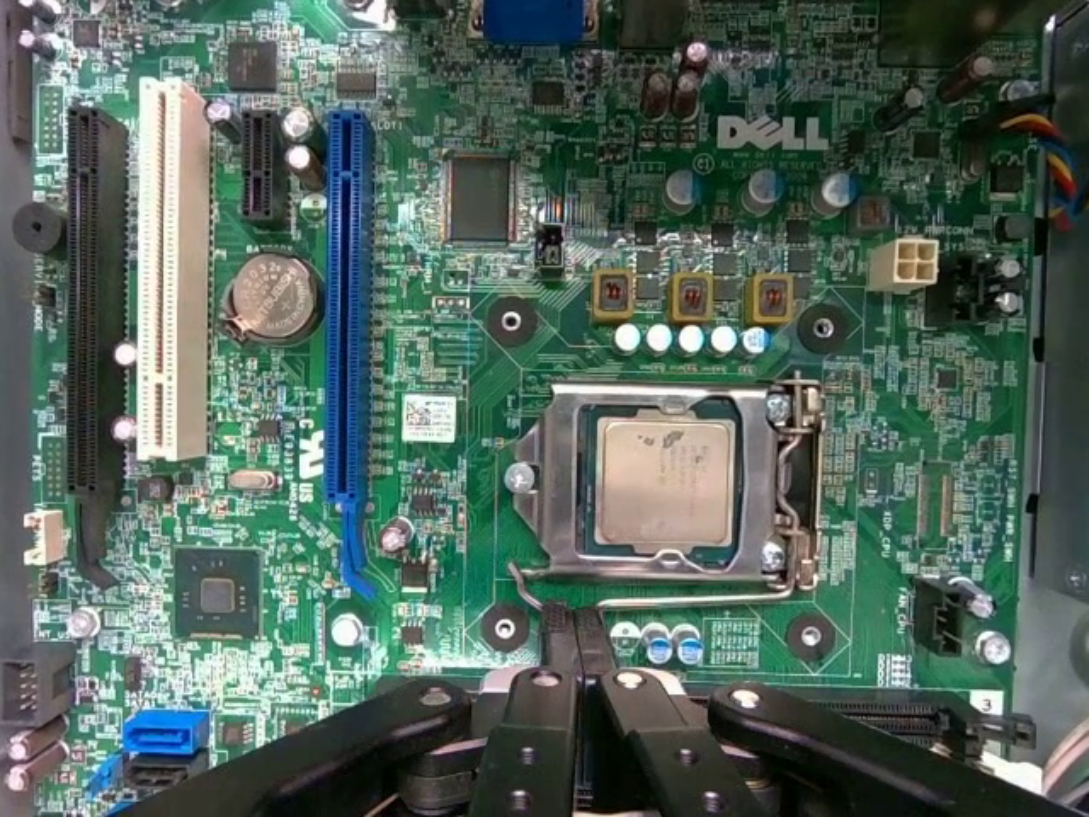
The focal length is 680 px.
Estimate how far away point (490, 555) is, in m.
0.165
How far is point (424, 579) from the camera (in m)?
0.164
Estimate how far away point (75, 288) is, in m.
0.156
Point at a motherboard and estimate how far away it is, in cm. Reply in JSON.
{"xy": [455, 315], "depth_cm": 16.3}
